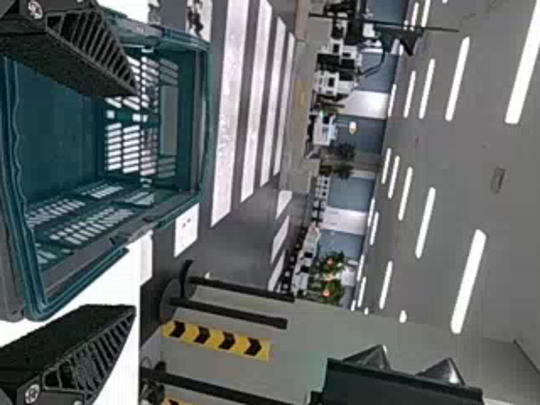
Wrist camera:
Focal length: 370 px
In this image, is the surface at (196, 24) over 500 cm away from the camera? No
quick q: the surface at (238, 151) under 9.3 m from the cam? Yes
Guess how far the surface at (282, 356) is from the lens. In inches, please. About 98.4 in
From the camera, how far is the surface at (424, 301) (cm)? About 562.2 cm
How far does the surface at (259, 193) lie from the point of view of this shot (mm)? About 5165 mm
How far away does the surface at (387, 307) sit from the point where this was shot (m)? About 8.299 m
